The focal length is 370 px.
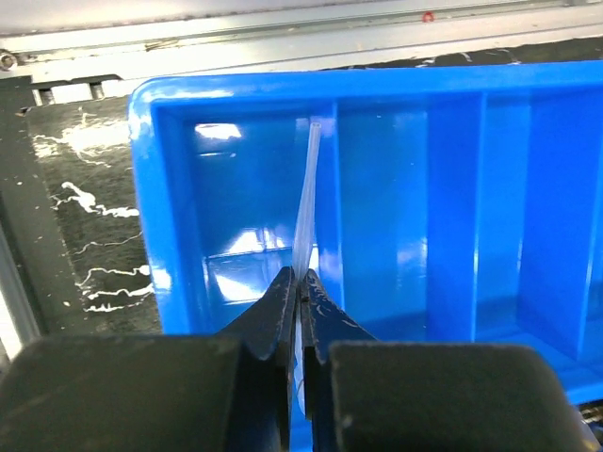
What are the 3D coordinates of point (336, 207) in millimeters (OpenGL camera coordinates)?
(18, 12, -195)

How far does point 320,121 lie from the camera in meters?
0.203

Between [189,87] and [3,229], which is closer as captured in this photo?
[189,87]

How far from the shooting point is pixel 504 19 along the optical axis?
26.9 centimetres

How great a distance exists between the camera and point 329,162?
0.646 feet

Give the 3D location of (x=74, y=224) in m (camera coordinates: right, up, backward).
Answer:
(-0.143, 0.003, -0.229)

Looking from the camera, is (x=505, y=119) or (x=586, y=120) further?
(x=505, y=119)

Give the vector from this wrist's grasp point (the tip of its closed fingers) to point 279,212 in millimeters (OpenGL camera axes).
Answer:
(-14, 31, -98)

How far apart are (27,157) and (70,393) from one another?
249 mm

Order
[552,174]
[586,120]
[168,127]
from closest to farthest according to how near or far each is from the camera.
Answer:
[168,127] < [586,120] < [552,174]

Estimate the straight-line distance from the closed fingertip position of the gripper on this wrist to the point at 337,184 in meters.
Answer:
0.064

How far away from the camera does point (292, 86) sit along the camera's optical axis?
0.502ft

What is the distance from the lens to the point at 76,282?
236 mm

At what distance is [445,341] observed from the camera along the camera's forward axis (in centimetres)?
26.0

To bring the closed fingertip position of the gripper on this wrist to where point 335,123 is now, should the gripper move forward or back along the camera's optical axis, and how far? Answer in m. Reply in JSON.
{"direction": "forward", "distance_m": 0.035}

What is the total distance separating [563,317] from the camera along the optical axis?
25.5 centimetres

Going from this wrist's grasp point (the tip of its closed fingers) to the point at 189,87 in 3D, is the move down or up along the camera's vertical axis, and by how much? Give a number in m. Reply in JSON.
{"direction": "up", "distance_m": 0.076}

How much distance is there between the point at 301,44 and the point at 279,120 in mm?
56

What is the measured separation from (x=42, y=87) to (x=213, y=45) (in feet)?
0.339

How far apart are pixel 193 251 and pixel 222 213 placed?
0.039m

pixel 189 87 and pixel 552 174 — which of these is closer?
pixel 189 87

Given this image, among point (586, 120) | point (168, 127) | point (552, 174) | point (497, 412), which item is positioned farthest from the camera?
point (552, 174)

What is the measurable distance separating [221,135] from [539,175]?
0.738ft

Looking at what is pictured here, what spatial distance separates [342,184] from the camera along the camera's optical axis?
25.0cm

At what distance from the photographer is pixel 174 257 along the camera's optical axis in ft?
0.529

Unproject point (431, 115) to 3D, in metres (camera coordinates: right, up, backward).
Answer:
(0.087, 0.077, -0.247)

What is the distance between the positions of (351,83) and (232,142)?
9.9 cm
